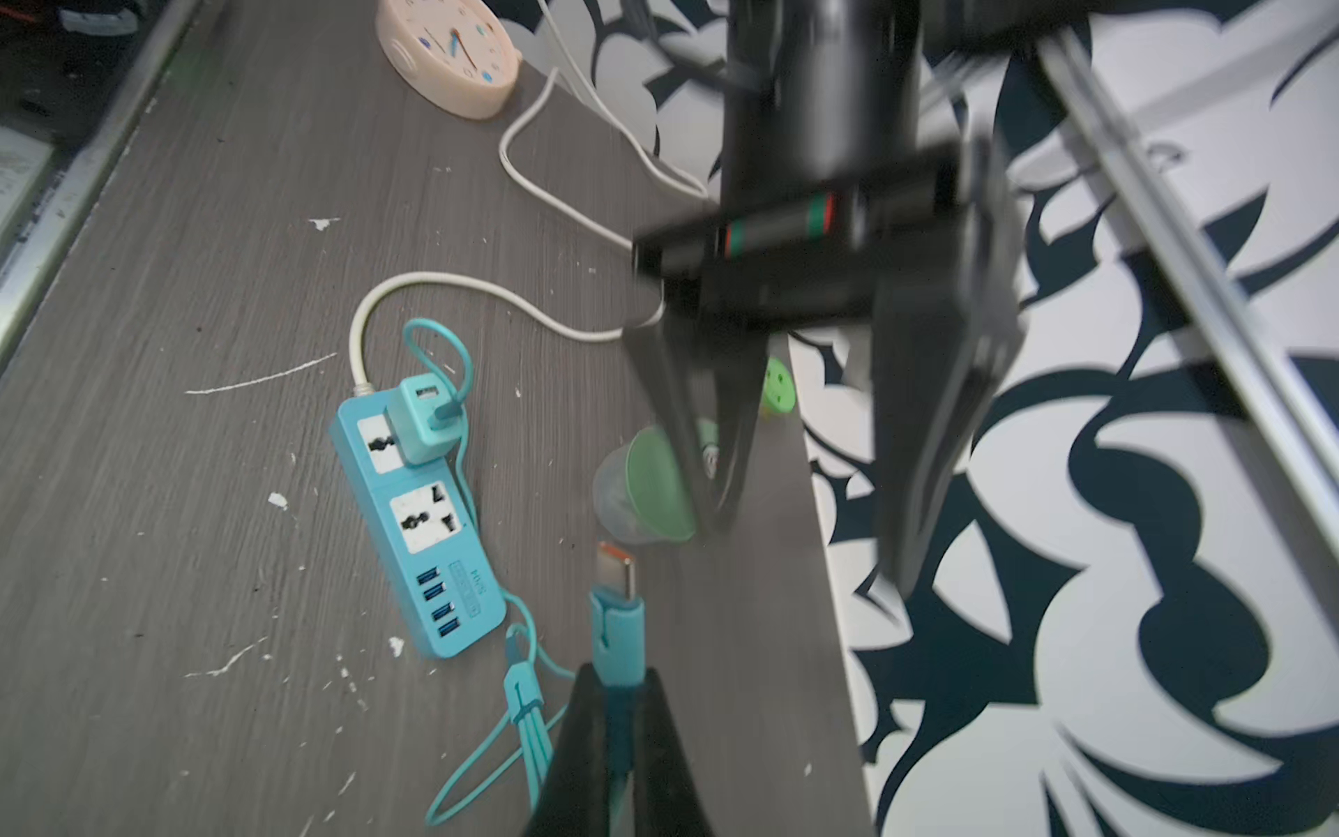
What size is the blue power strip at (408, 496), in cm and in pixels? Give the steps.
Physical size ~ 15.6 cm
Endpoints: (368, 395), (468, 645)
Size in the image = sqrt((468 - 368)**2 + (645 - 395)**2) = 269 px
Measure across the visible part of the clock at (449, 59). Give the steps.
Physical size ~ 12.7 cm
Endpoints: (389, 59), (520, 59)
Size in the image = 520 - 389 = 131 px
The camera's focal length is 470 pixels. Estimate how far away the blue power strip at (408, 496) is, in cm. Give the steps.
Depth = focal length * physical size / size in the image = 470 * 15.6 / 269 = 27.3 cm
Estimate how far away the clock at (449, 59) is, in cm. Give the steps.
Depth = focal length * physical size / size in the image = 470 * 12.7 / 131 = 45.6 cm
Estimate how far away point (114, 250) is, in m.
0.263
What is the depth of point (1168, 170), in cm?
43.5
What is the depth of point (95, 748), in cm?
20.3
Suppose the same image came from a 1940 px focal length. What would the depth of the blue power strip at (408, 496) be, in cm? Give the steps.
Depth = focal length * physical size / size in the image = 1940 * 15.6 / 269 = 112.5 cm
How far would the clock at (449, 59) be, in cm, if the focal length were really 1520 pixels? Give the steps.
Depth = focal length * physical size / size in the image = 1520 * 12.7 / 131 = 147.4 cm
